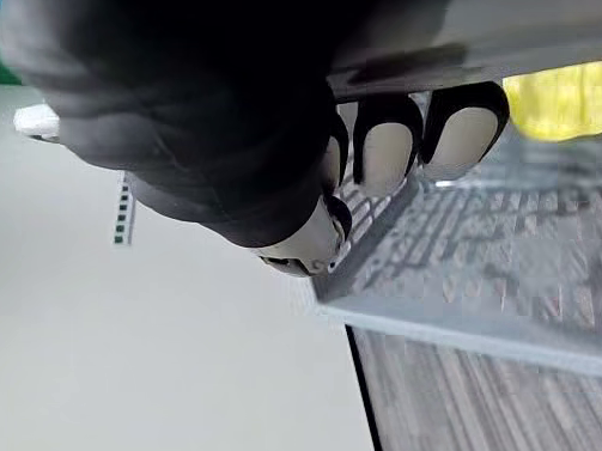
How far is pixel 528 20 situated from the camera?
0.186 feet

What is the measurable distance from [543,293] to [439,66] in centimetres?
21.1

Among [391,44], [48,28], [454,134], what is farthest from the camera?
[454,134]

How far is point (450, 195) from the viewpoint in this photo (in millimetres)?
327

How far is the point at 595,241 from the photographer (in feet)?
0.784

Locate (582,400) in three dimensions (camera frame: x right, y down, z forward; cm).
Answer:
(57.8, 36.0, 70.7)

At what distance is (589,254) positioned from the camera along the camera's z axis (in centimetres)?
23.4

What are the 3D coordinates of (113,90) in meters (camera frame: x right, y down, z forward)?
(-0.024, -0.018, 0.049)

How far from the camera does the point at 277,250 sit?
0.100 m

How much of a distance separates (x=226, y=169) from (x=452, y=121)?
0.063 meters

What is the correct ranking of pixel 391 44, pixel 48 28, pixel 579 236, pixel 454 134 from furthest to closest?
1. pixel 579 236
2. pixel 454 134
3. pixel 391 44
4. pixel 48 28

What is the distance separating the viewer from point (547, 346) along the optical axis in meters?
0.189

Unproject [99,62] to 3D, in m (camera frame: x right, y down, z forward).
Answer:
(-0.024, -0.019, 0.045)

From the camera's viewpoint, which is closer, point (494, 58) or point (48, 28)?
point (48, 28)

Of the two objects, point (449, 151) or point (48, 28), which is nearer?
point (48, 28)

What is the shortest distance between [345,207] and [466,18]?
0.073 metres

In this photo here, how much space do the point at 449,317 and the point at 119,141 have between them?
235 mm

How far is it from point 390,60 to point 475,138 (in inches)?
1.60

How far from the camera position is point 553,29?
0.058 meters

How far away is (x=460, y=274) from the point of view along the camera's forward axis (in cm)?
26.6

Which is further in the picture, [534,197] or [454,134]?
[534,197]

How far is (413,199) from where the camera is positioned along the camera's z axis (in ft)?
1.130

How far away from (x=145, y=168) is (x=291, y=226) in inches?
1.45
